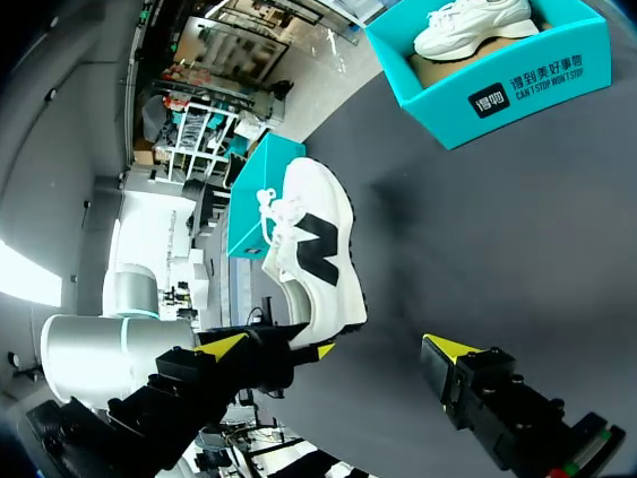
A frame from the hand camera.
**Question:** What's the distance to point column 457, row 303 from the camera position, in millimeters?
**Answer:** 300 millimeters.

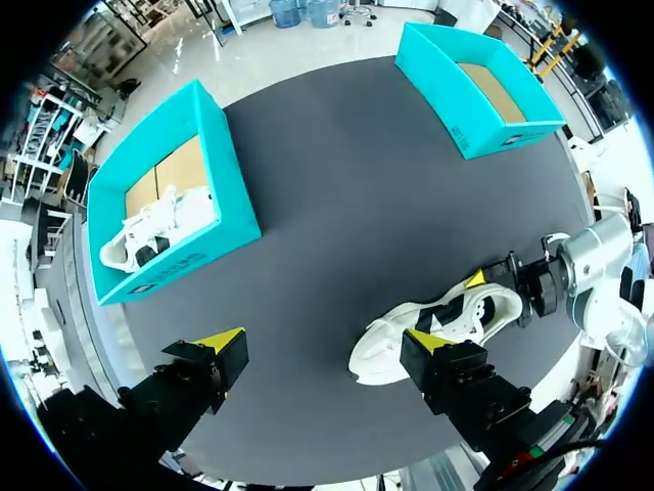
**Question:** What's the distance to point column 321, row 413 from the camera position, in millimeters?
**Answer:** 334 millimeters.

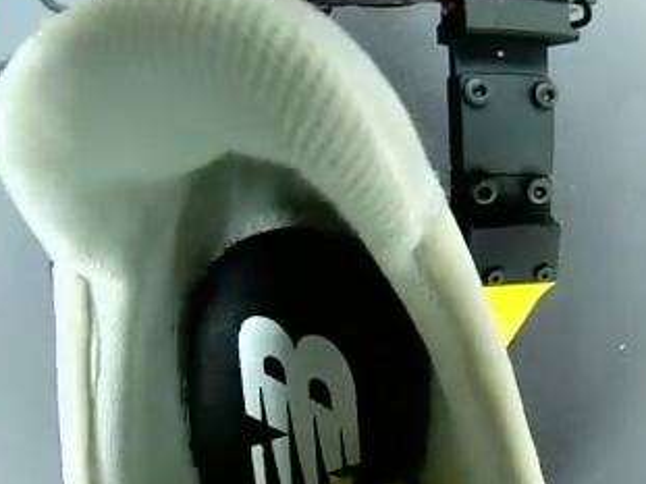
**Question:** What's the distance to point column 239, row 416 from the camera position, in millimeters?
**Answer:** 97 millimeters.

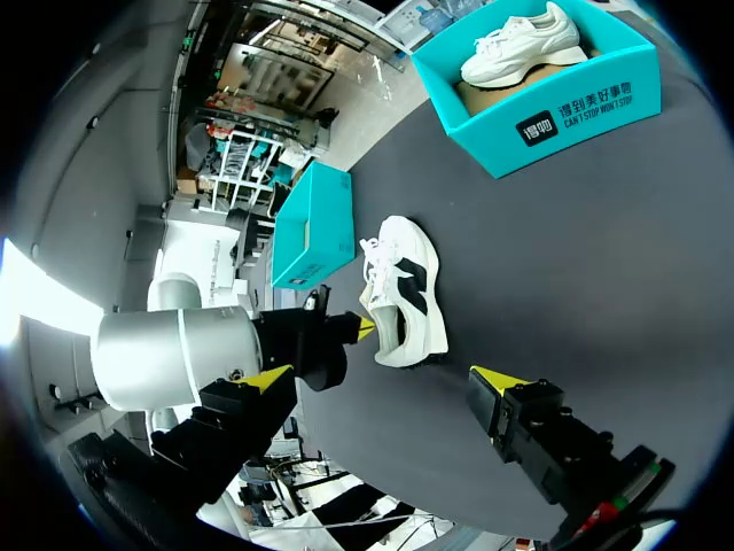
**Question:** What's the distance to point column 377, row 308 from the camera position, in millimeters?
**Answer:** 413 millimeters.

